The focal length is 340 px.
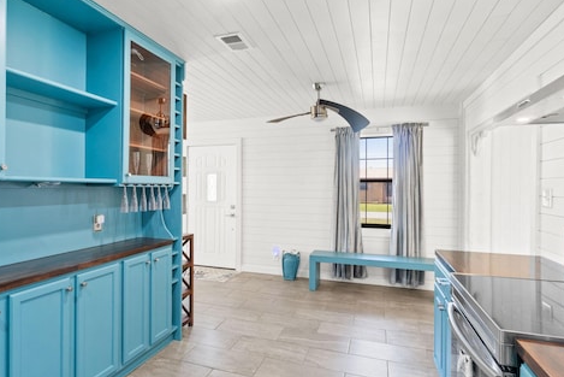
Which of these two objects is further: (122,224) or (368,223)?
(368,223)

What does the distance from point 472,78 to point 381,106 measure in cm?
144

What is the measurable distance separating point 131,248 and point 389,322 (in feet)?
9.37

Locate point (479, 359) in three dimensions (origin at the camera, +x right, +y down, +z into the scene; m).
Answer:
(0.76, 0.66, 1.39)

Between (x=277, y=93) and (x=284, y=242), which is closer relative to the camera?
(x=277, y=93)

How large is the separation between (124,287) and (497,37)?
3.44 m

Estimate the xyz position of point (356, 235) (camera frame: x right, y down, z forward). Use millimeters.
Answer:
(1108, 715, 5284)

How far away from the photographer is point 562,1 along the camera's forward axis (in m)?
2.32

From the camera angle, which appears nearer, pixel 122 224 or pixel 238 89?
pixel 122 224

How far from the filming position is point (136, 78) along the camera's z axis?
2.65 m

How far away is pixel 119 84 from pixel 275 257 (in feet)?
12.9

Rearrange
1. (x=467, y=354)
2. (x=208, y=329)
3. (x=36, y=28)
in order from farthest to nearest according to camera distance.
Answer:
(x=208, y=329) > (x=36, y=28) > (x=467, y=354)

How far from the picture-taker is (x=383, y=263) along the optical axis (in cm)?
477

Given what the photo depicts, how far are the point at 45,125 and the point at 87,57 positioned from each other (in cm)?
70

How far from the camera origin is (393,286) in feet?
17.1

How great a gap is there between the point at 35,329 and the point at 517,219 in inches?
142

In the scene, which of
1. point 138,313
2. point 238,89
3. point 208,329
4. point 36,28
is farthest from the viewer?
point 238,89

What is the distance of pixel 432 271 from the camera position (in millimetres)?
4942

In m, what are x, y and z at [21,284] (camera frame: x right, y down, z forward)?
(-1.36, 0.50, 1.64)

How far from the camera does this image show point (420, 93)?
14.6 feet

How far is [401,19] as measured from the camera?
2508 mm

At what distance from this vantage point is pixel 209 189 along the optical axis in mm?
6028

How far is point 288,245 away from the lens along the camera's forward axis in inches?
223
